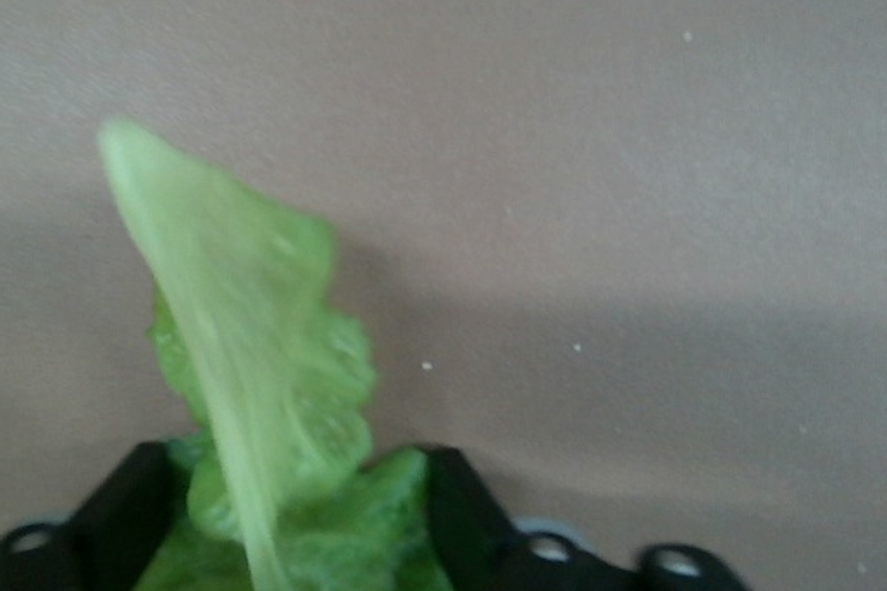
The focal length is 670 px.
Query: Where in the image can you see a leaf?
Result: (x=259, y=381)
